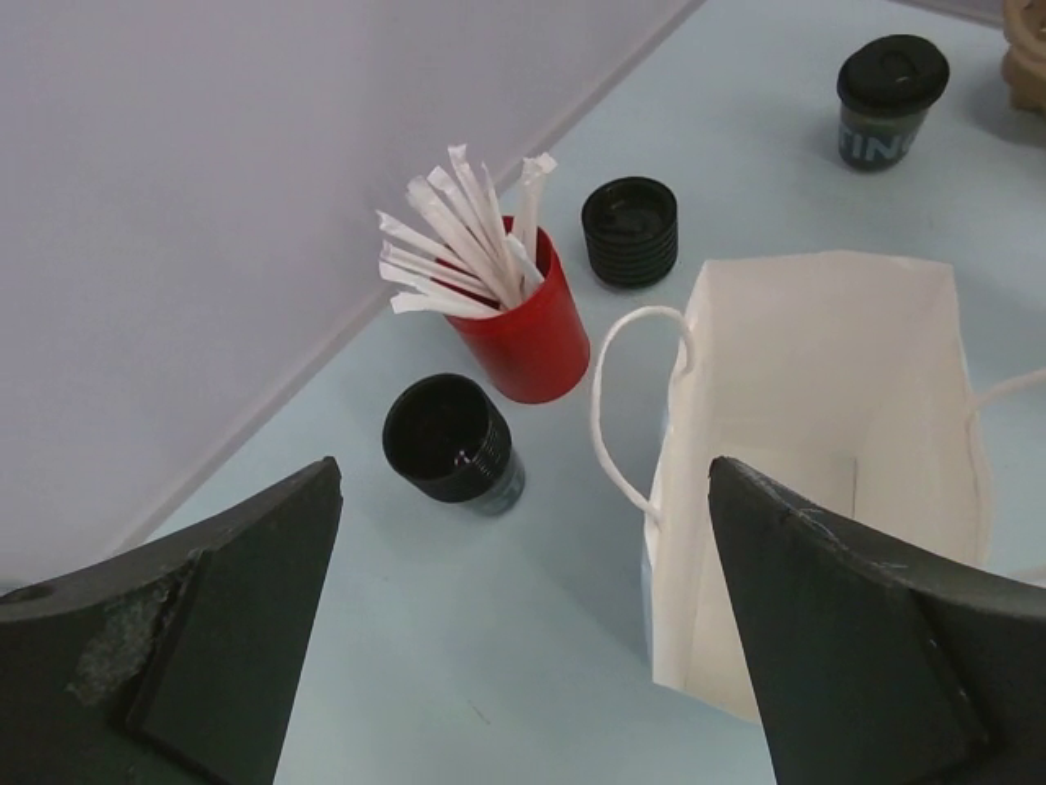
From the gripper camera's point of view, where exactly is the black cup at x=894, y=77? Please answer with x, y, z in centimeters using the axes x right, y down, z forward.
(31.9, -27.9, 55.1)
